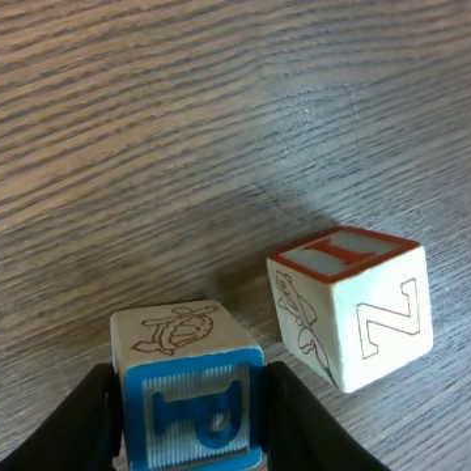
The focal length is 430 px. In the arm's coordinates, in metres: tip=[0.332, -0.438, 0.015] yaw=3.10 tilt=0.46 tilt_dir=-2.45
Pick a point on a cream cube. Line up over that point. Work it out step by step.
Cream cube: at (347, 275)
Spot straight below the gripper: (188, 386)
Gap right in the image ≈ 0.037 m
Gap up in the image ≈ 0.024 m
Image right, in the arm's axes = (cos(yaw), sin(yaw)) = (cos(3.10), sin(3.10)) = (-0.999, 0.042)
Image up, in the arm's axes = (-sin(yaw), cos(yaw)) = (-0.042, -0.999)
Move = gap right · image right + gap up · image up = 0.037 · (-0.999, 0.042) + 0.024 · (-0.042, -0.999) = (-0.038, -0.022) m
Goal = tip + move = (0.332, -0.438) + (-0.038, -0.022) = (0.294, -0.460) m
Distance to move = √((-0.038)² + (-0.022)²) = 0.044 m
Lined up before the move (within 0.02 m)? 0.044 ≥ 0.02, so no
